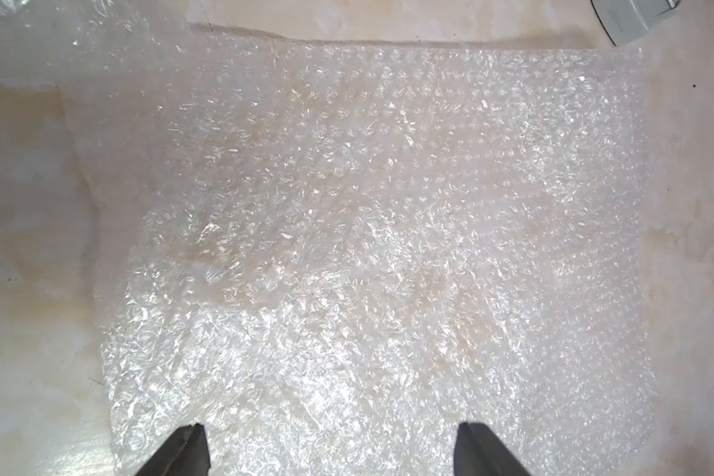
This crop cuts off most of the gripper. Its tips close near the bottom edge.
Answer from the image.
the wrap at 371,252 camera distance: 218 millimetres
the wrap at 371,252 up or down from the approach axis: down
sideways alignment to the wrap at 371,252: 25 millimetres to the right
